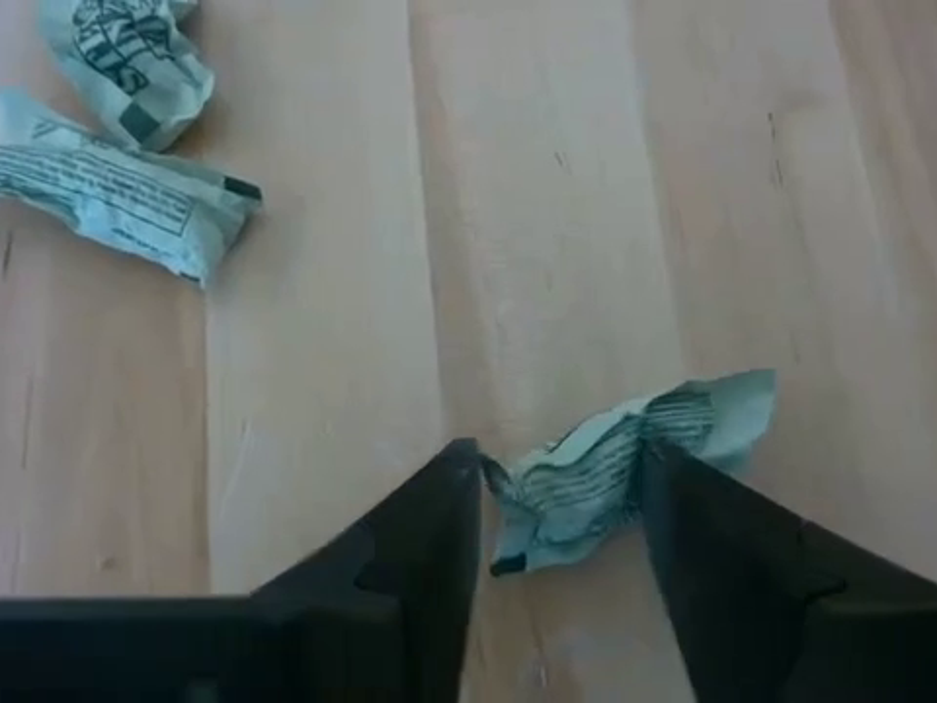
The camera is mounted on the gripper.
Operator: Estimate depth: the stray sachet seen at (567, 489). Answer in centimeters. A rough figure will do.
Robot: 11
